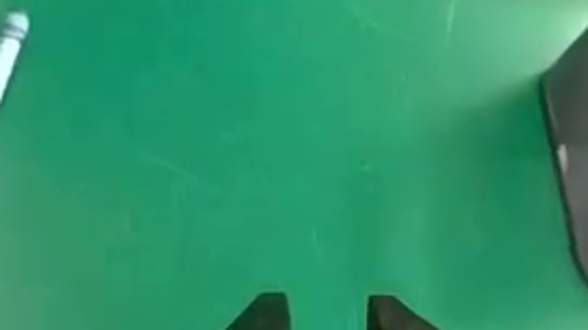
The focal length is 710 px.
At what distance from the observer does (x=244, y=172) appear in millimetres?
284

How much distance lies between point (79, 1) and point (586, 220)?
236mm

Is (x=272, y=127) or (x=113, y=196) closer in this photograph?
(x=113, y=196)

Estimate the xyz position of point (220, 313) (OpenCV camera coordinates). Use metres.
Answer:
(-0.027, 0.055, 0.258)

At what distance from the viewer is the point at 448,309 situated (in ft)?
0.95

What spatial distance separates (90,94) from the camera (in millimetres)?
276

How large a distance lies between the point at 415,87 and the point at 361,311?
10.9cm

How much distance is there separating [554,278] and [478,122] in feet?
0.26

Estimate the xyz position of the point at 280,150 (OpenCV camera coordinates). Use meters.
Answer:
(-0.006, -0.005, 0.293)

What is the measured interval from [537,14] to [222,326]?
233 mm

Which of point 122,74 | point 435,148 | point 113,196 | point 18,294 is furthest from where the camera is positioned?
point 435,148

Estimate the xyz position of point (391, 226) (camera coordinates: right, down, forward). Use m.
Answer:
(0.041, 0.026, 0.296)

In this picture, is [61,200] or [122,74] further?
[122,74]

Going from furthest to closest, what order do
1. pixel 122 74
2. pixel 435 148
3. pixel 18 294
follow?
pixel 435 148 → pixel 122 74 → pixel 18 294

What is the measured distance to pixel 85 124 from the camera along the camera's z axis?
27.0cm

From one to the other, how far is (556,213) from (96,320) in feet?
0.69

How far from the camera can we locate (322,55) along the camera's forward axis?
12.51 inches

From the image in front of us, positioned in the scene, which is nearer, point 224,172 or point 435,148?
point 224,172

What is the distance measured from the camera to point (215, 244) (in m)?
0.27

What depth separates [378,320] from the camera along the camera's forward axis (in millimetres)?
97

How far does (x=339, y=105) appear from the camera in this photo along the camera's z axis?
311mm

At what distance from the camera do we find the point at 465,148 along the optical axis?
1.061 feet

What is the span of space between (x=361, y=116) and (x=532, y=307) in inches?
4.35
